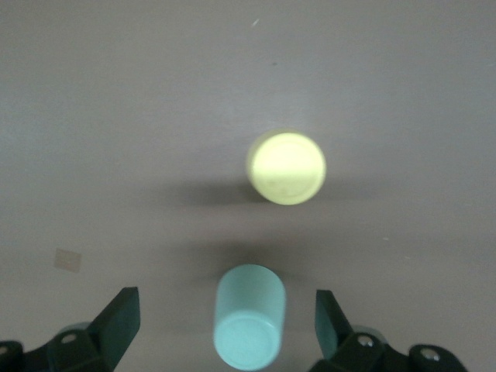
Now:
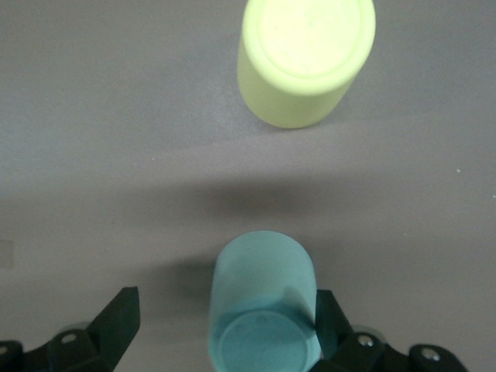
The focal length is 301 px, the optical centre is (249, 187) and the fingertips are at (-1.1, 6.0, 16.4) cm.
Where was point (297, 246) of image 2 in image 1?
[275, 277]
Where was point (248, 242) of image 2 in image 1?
[242, 271]
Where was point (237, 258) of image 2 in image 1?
[234, 281]
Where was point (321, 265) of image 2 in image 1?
[290, 291]
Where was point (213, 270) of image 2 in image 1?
[217, 287]
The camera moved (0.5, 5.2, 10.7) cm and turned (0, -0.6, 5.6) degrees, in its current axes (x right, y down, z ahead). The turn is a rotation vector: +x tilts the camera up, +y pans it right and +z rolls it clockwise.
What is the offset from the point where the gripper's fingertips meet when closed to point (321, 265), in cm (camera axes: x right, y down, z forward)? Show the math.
Same point in image 1: (290, 291)
Lens distortion: small
Corrected for the turn = (290, 291) rotated by (0, 0.6, -5.6) degrees = (303, 287)
Shift in y = 287 - 265 = 22 px
Pixels from centre = 287 - 187 = 100 px
Depth = (focal length · move down - pixels from centre · move ahead) / shift = (301 · 5.2 - 100 · 10.7) / 22 = (1565.2 - 1070) / 22 = 495.2 / 22 = 22.5 cm
Right of the camera = (x - centre x) · depth / focal length = (321 - 249) · 22.5 / 301 = 5.4 cm
Down from the camera = (y - centre y) · depth / focal length = (265 - 187) · 22.5 / 301 = 5.8 cm
From the fingertips = (right, down, depth) - fingertips = (5.4, 5.8, 22.5) - (-1.1, 6.0, 16.4) = (6.5, -0.2, 6.1) cm
Would the fingertips close on that exact spot? no
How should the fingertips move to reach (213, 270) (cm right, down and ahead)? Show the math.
Same point in image 1: (217, 287)
Lens distortion: small, but the parallax is too slight for a reliable depth
Estimated depth ≈ 22.6 cm
Right of the camera = (x - centre x) · depth / focal length = (213 - 249) · 22.6 / 301 = -2.7 cm
Down from the camera = (y - centre y) · depth / focal length = (270 - 187) · 22.6 / 301 = 6.2 cm
From the fingertips = (right, down, depth) - fingertips = (-2.7, 6.2, 22.6) - (-1.1, 6.0, 16.4) = (-1.6, 0.2, 6.2) cm
Would the fingertips close on that exact spot? no
